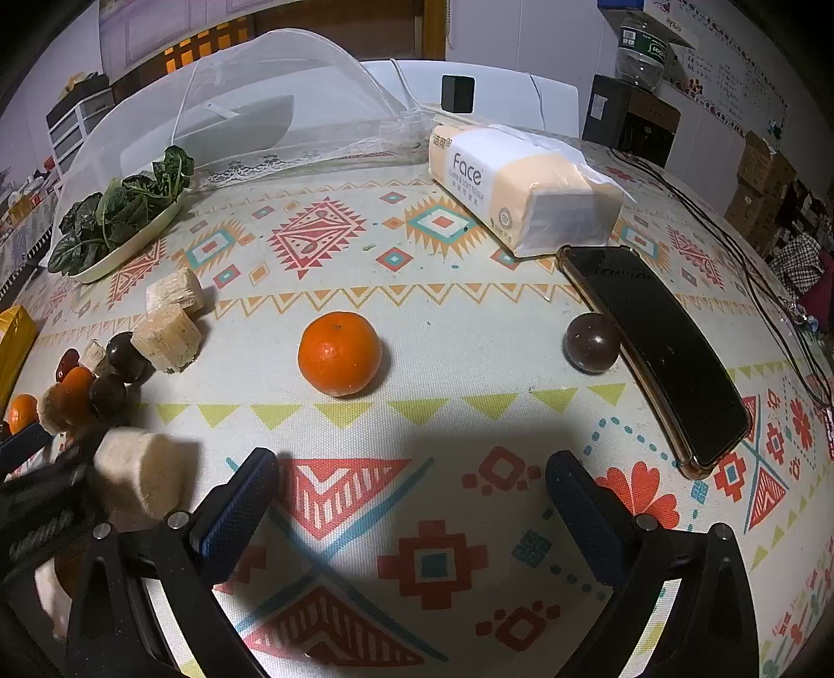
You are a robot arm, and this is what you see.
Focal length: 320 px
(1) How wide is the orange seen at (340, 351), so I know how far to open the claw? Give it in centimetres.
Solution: 3.2
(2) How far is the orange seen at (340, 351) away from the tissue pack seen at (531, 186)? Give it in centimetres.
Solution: 13.2
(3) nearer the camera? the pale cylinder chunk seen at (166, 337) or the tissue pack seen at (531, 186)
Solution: pale cylinder chunk
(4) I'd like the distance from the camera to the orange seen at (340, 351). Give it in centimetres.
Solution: 11.3
